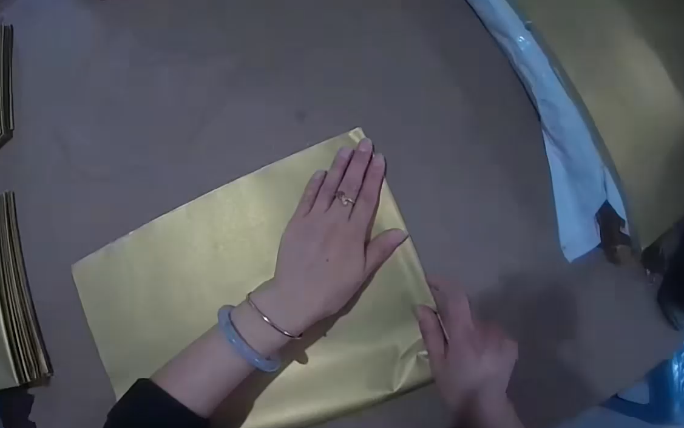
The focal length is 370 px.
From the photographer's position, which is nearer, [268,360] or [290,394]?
[268,360]

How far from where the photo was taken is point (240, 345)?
0.254 metres

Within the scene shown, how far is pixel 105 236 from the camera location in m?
0.347

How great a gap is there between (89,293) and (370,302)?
30.2cm

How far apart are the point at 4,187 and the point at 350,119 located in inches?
18.38

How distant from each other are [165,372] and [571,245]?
1.285ft

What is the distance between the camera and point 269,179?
348mm

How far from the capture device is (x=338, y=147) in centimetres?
34.8

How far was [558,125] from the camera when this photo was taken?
31.7 cm

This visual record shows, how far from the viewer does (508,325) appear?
32.8 cm

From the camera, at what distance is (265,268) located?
1.063 ft

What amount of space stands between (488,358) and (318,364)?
0.504ft

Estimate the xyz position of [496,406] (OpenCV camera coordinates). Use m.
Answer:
(0.137, 0.156, 0.266)

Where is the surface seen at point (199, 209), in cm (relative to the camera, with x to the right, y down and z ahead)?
(-13.8, -0.6, 34.4)

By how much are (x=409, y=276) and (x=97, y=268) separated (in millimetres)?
326

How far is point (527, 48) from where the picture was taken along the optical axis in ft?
1.035

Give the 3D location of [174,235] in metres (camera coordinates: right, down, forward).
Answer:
(-0.164, 0.019, 0.339)

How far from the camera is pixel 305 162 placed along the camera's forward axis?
0.349m

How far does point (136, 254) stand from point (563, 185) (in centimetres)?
44.1
